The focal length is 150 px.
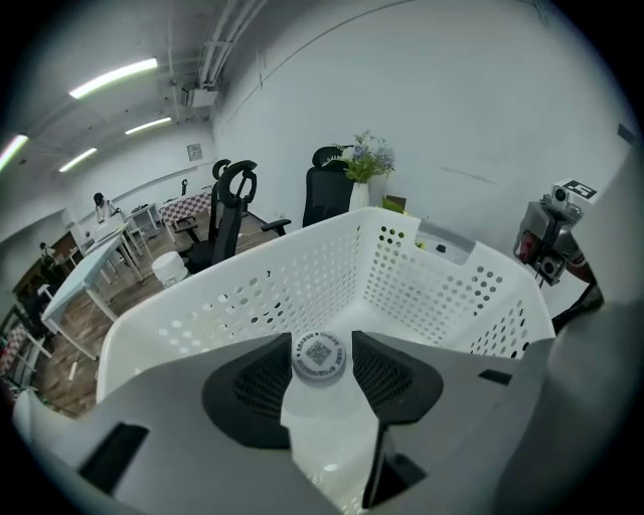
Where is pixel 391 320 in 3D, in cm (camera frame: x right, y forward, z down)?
(14.1, 27.5, 12.3)

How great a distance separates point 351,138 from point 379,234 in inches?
40.14

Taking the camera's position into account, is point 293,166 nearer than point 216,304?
No

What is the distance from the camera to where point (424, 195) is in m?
0.720

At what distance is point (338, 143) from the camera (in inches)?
37.96

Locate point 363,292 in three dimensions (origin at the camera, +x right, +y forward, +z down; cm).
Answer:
(8.8, 30.4, 6.9)

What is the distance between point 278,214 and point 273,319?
7.305ft

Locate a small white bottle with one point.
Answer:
[319, 356]

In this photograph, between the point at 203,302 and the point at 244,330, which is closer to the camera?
the point at 203,302

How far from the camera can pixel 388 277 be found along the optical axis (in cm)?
25.4

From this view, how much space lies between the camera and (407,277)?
22.9 cm

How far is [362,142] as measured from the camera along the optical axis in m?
0.382

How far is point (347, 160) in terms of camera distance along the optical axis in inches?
16.17

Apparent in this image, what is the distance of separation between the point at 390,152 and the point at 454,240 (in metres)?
0.680

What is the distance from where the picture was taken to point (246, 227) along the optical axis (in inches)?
108.15

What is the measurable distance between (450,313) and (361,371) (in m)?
0.211

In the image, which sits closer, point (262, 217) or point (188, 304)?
point (188, 304)

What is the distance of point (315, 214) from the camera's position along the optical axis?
3.775ft
